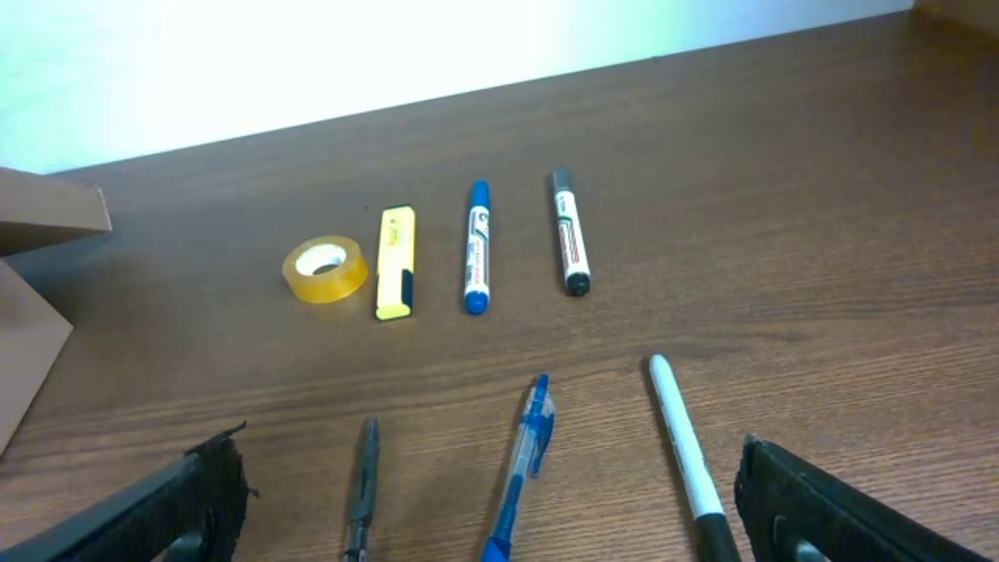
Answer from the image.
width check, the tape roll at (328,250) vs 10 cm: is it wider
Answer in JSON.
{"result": false}
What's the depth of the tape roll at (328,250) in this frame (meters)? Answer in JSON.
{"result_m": 0.369}
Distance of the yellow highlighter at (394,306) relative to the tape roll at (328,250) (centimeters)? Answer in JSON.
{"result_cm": 8.4}
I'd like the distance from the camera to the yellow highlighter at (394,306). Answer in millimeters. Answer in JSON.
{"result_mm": 322}
